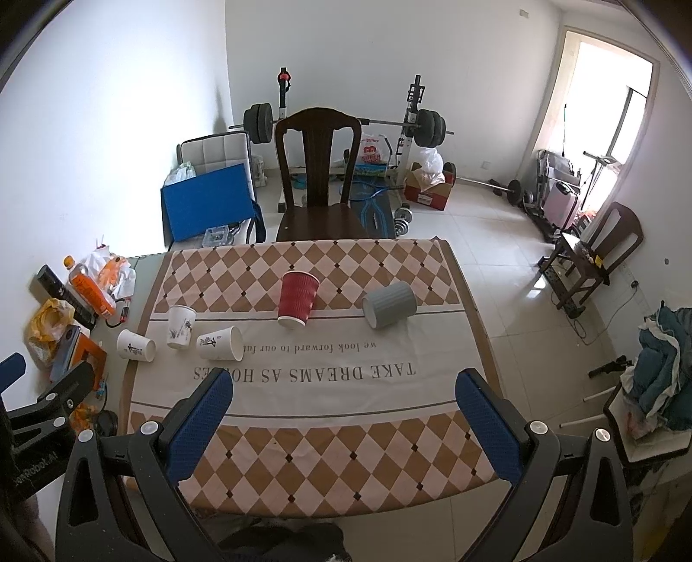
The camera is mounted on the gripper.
the red ribbed cup at (298, 297)_width:
7.6 centimetres
the red ribbed cup at (298, 297) len:
11.6 centimetres
depth at the grey ribbed cup at (388, 304):
55.5 centimetres
